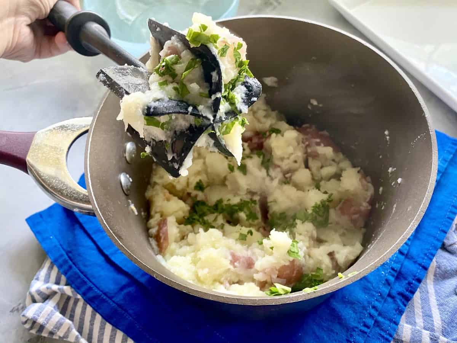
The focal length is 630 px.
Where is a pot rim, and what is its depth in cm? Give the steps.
Location: (295, 295)
Edge pixels: (136, 265), (435, 138)
Apparent span = sqrt((435 - 136)^2 + (265 - 138)^2) = 325 px
Real span: about 19.5 cm
Distance from the camera = focal length * real span / apparent span = 630 * 19.5 / 325 = 37.8 cm
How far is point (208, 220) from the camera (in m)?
0.491
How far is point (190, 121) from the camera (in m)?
0.384
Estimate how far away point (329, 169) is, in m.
0.509
